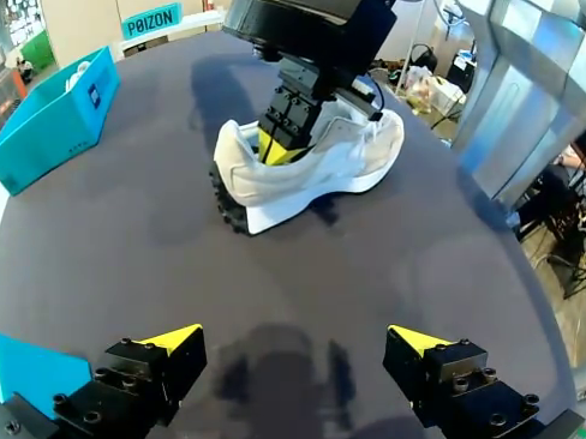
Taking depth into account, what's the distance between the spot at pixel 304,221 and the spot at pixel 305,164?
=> 0.082 meters.
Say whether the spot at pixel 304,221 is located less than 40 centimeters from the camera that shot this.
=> Yep.
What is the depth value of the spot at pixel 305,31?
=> 0.112 meters.
